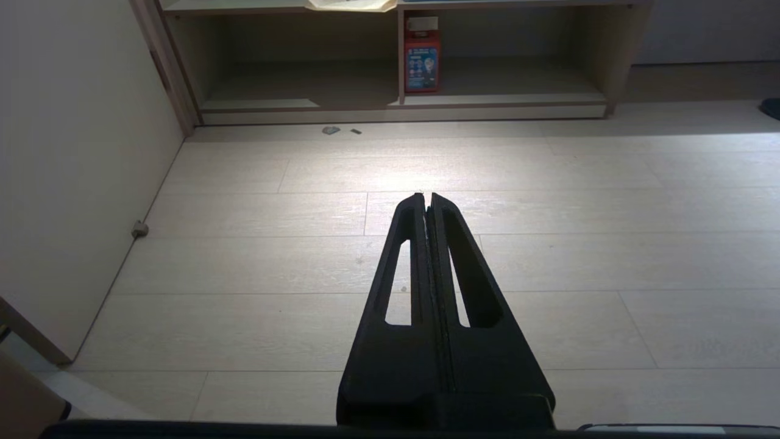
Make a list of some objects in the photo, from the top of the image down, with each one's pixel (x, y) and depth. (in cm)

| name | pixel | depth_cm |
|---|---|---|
| red box | [422, 49] | 147.1 |
| wooden shelf unit | [244, 61] | 184.8 |
| white door | [91, 133] | 97.0 |

